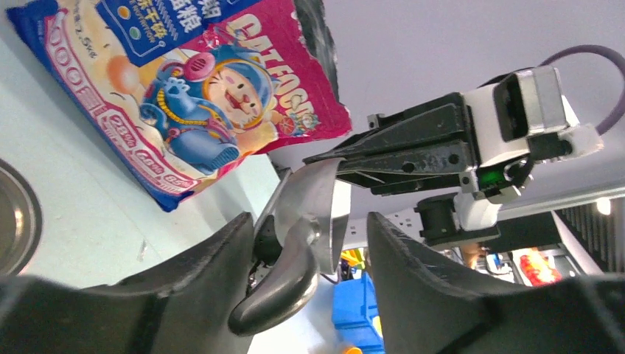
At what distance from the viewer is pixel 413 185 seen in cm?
27.7

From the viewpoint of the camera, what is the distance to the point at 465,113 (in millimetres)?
239

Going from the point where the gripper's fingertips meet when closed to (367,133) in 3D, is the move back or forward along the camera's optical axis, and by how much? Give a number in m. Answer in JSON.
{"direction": "forward", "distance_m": 0.139}

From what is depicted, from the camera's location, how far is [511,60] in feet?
2.295

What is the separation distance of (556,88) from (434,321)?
0.672ft

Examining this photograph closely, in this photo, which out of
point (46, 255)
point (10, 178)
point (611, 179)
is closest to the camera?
point (10, 178)

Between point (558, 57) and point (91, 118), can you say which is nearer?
point (91, 118)

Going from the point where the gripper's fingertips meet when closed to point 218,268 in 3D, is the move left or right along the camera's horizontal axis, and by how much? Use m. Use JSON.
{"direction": "left", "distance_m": 0.024}

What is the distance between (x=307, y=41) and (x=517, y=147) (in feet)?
0.705

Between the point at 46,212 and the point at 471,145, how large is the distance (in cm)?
42.7

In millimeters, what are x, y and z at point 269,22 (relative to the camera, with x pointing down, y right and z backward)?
(-149, -44, -303)

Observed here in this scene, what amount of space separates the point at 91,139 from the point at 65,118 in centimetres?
3.7

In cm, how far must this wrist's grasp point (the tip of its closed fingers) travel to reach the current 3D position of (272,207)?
64.7

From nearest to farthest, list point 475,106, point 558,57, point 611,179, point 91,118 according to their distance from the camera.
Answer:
point 475,106, point 91,118, point 558,57, point 611,179

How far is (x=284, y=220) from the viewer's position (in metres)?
0.211

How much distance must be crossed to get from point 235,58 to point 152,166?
0.176 meters

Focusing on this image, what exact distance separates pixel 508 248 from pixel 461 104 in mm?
891

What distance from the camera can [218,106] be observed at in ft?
1.228

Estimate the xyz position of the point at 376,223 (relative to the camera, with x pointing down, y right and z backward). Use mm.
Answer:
(18, 24, -125)

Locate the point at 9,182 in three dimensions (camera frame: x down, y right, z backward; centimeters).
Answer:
(0.4, -27.2, -28.1)

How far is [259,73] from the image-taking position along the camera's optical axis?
35.3cm

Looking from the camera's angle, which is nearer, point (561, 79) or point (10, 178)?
point (10, 178)

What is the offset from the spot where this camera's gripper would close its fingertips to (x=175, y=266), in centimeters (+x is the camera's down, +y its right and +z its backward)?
(0.6, -3.4, 6.7)

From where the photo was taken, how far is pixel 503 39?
682 millimetres

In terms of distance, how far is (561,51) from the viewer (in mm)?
670

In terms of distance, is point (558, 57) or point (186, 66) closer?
point (186, 66)

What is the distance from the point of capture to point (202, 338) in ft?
0.248
